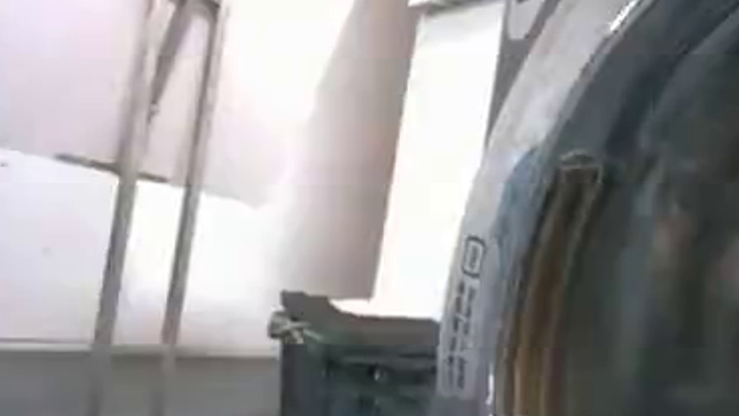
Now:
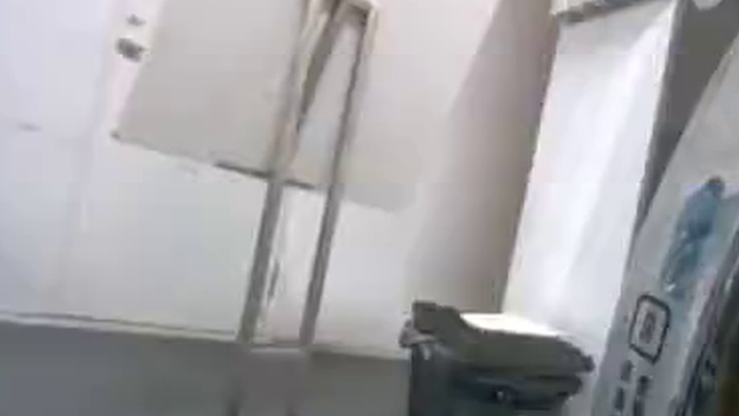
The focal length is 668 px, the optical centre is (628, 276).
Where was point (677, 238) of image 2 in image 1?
[494, 198]
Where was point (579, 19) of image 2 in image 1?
[438, 10]
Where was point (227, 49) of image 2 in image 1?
[66, 39]
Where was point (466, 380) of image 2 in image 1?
[340, 361]
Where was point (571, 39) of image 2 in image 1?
[431, 28]
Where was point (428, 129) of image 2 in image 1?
[289, 120]
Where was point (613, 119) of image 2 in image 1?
[475, 109]
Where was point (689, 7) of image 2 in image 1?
[506, 35]
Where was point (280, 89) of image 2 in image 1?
[127, 81]
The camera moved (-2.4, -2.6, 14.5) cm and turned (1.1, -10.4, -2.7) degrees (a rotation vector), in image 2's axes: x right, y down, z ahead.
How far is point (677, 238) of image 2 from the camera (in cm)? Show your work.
Same point in image 1: (494, 198)
Lens distortion: small
Without the rotation = (494, 198) rotated by (-1.1, 10.4, 2.7) degrees = (621, 209)
Parallax in x = 621 - 677 = -56 px
Pixels from centre = 621 - 628 = -7 px
Depth = (focal length · move right - pixels from centre · move ahead) / parallax = (668 · (-2.4) - (-7) · 14.5) / (-56) = (-1603.2 - (-101.5)) / (-56) = -1501.7 / (-56) = 26.8 cm
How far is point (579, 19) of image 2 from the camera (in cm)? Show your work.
Same point in image 1: (438, 10)
Lens distortion: small
Without the rotation = (438, 10) rotated by (-1.1, 10.4, 2.7) degrees = (577, 27)
Parallax in y = 27 - 19 = 8 px, too small to triangulate
Estimated depth ≈ 213.4 cm
